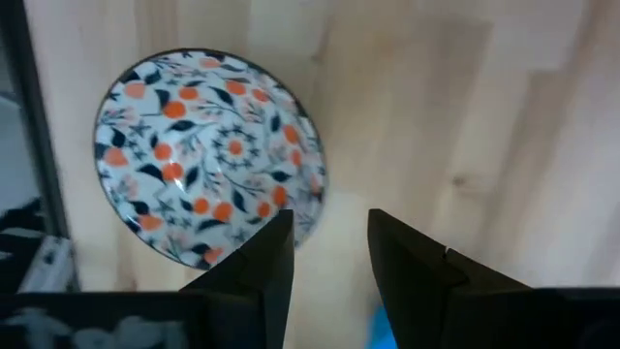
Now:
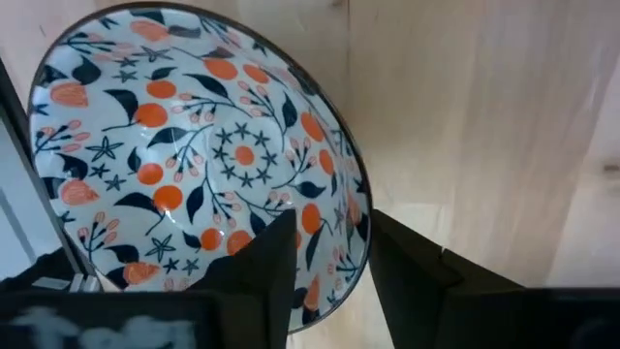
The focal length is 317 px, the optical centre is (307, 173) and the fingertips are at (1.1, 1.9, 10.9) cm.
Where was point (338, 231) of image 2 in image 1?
[300, 201]
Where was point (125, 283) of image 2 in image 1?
[138, 228]
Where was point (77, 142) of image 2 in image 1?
[126, 121]
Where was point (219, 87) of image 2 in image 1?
[228, 99]
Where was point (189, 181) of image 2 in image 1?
[189, 161]
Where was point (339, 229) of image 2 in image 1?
[300, 199]
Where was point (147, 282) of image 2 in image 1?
[154, 231]
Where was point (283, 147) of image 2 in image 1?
[265, 145]
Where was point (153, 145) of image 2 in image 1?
[170, 131]
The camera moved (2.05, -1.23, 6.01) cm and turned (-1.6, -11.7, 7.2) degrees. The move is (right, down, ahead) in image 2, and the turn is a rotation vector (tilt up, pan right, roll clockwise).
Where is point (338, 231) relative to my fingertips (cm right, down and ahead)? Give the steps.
In image 1: (300, 201)
Lens distortion: small
With the camera's turn undone = (300, 201) rotated by (1.6, 11.7, -7.2) degrees = (368, 189)
Parallax in y = 189 - 231 = -42 px
Pixels from centre = 189 - 173 = 16 px
Depth = (focal length · move down - pixels from centre · move ahead) / parallax = (317 · (-1.23) - 16 · 6.01) / (-42) = (-389.91 - 96.16) / (-42) = -486.07 / (-42) = 11.6 cm
Right of the camera = (x - centre x) · depth / focal length = (338 - 307) · 11.6 / 317 = 1.1 cm
Down from the camera = (y - centre y) · depth / focal length = (231 - 173) · 11.6 / 317 = 2.1 cm
From the fingertips = (right, down, depth) - fingertips = (1.1, 2.1, 11.6) - (1.1, 1.9, 10.9) = (0.0, 0.2, 0.7) cm
Between the fingers? maybe
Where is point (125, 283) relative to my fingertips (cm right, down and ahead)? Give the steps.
In image 1: (138, 228)
Lens distortion: small
With the camera's turn undone = (138, 228) rotated by (1.6, 11.7, -7.2) degrees = (221, 230)
Parallax in x = 221 - 125 = 96 px
Pixels from centre = 221 - 307 = -86 px
Depth = (focal length · move right - pixels from centre · move ahead) / parallax = (317 · 2.05 - (-86) · 6.01) / 96 = (649.85 - (-516.86)) / 96 = 1166.71 / 96 = 12.2 cm
Right of the camera = (x - centre x) · depth / focal length = (125 - 307) · 12.2 / 317 = -7.0 cm
Down from the camera = (y - centre y) · depth / focal length = (283 - 173) · 12.2 / 317 = 4.2 cm
From the fingertips = (right, down, depth) - fingertips = (-7.0, 4.2, 12.2) - (1.1, 1.9, 10.9) = (-8.1, 2.3, 1.3) cm
Between the fingers? no
